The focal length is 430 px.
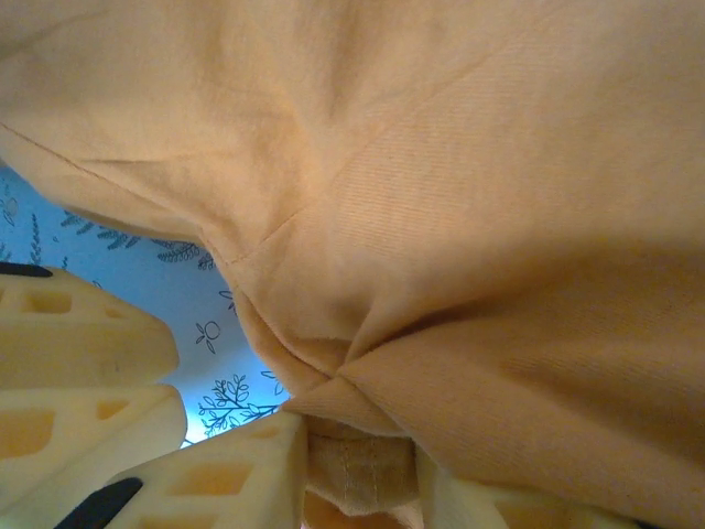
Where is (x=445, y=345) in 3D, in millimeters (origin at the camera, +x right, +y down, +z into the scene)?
(17, 15, 80)

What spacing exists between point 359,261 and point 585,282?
0.04 m

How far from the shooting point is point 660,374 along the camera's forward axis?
0.06 m

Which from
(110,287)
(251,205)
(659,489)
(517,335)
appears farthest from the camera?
(110,287)

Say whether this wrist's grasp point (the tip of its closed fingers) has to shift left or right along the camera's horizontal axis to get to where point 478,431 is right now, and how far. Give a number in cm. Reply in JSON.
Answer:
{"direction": "right", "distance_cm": 1.8}

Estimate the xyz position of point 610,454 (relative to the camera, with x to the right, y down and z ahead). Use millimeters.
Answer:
(36, 27, 60)

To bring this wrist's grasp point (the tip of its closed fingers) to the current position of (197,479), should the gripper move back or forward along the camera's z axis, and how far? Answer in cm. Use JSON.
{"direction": "back", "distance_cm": 2.5}

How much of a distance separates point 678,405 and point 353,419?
2.09 inches

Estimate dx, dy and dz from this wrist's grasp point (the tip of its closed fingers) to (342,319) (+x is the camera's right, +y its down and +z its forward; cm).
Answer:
(-0.4, -2.3, 0.6)

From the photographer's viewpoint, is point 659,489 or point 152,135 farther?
point 152,135

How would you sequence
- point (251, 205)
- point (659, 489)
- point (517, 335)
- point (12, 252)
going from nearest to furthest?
point (659, 489), point (517, 335), point (251, 205), point (12, 252)

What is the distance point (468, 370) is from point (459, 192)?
0.03 m

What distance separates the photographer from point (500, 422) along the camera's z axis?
0.216ft

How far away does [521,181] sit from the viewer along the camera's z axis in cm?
7.4

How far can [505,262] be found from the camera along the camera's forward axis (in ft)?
0.25

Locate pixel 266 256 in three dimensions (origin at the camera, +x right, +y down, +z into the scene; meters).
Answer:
(-0.021, -0.002, 0.101)

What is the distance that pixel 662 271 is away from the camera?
7.1 centimetres

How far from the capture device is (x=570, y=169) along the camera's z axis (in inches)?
2.83

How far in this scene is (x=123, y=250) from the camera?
0.15 meters

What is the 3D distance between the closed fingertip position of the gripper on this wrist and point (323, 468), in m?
0.01

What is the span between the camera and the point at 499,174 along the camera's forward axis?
2.93 inches

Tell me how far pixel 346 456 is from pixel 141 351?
2.30 inches

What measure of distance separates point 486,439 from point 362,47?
7.1 cm

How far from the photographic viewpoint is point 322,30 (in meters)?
0.08

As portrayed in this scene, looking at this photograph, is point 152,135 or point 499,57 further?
point 152,135

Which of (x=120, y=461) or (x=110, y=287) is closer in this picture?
(x=120, y=461)
